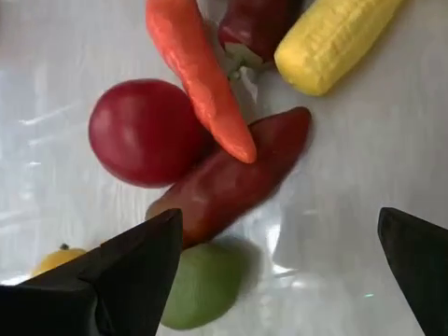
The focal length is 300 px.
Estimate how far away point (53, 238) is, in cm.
25.5
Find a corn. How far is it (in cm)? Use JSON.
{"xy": [329, 38], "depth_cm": 15.6}
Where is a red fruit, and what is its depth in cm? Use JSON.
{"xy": [149, 138], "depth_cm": 17.1}
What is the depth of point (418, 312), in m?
0.085
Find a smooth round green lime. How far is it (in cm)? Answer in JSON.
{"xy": [207, 281], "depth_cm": 16.4}
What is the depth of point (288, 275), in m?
0.190
